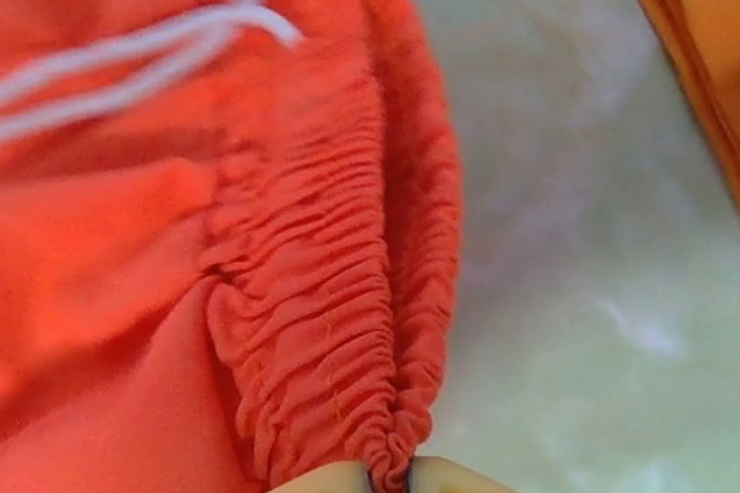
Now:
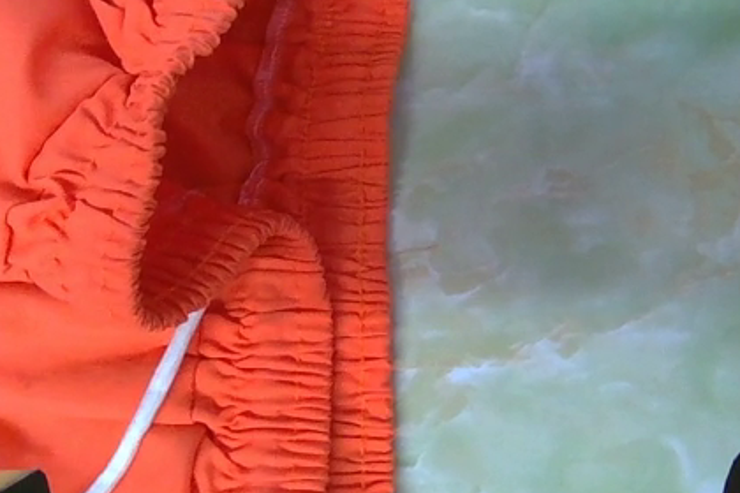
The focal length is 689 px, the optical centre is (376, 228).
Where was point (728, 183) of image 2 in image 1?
[563, 57]
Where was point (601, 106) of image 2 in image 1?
[426, 26]
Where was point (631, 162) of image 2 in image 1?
[472, 68]
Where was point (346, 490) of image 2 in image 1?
hidden
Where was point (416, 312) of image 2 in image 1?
hidden
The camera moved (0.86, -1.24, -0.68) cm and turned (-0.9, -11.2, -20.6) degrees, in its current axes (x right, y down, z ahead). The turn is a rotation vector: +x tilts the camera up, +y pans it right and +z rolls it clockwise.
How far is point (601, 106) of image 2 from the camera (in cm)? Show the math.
Match in image 1: (426, 26)
Lens distortion: small
Corrected for the turn = (426, 26) rotated by (0.9, 11.2, 20.6) degrees = (637, 62)
Parallax in y = 62 - 106 = -44 px
Pixels from centre = 62 - 228 = -166 px
Depth = (focal length × move down - pixels from centre × move ahead) / parallax = (689 × (-1.24) - (-166) × (-0.68)) / (-44) = (-854.36 - 112.88) / (-44) = -967.24 / (-44) = 22.0 cm
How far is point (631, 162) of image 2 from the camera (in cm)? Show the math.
Match in image 1: (472, 68)
Lens distortion: small
Corrected for the turn = (472, 68) rotated by (0.9, 11.2, 20.6) degrees = (669, 119)
Parallax in y = 119 - 162 = -43 px
Pixels from centre = 119 - 228 = -109 px
Depth = (focal length × move down - pixels from centre × move ahead) / parallax = (689 × (-1.24) - (-109) × (-0.68)) / (-43) = (-854.36 - 74.12) / (-43) = -928.48 / (-43) = 21.6 cm
